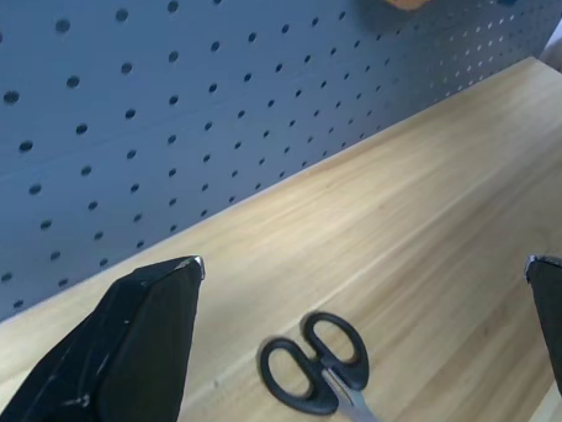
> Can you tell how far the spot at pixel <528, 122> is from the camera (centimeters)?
50.4 cm.
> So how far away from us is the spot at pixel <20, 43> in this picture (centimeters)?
18.7 cm.
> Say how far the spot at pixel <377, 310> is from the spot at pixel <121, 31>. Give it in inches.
8.4 in.
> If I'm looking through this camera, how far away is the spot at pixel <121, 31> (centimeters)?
21.1 cm.
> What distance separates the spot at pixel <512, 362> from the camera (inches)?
11.6 in.
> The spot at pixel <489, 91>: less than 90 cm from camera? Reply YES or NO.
YES.
